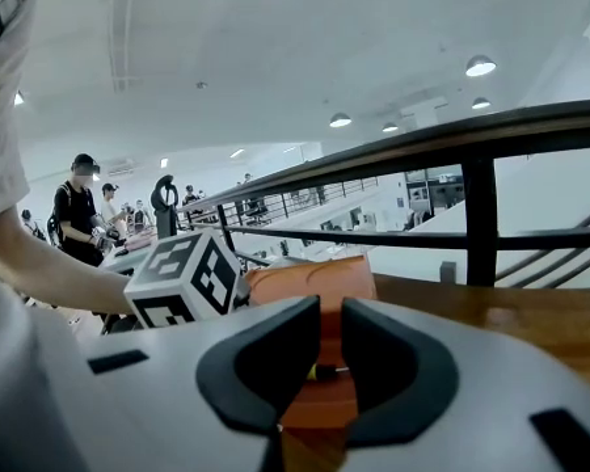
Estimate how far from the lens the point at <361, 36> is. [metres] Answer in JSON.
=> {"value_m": 1.9}
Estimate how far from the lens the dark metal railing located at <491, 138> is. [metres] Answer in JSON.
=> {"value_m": 0.2}
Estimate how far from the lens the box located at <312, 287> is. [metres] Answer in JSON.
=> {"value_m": 0.3}
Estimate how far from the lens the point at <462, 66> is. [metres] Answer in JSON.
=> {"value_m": 2.0}
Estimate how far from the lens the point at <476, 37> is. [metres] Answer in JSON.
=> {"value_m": 1.3}
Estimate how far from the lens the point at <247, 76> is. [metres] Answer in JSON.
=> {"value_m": 2.7}
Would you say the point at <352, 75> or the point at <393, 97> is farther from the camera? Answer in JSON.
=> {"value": "point at <393, 97>"}
